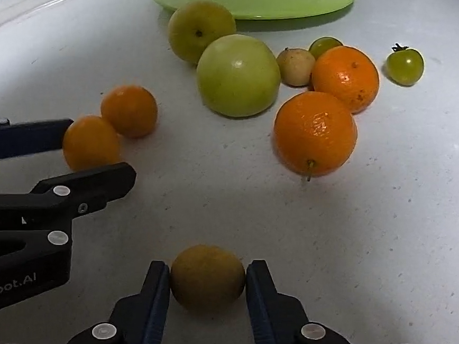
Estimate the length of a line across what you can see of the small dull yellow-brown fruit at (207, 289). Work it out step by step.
Actual size ~ 2.6 cm
Edges: (207, 245), (207, 314)
Size in the image = 314 - 245 = 69 px
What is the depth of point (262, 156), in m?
0.175
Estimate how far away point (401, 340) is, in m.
0.108
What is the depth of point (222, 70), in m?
0.170
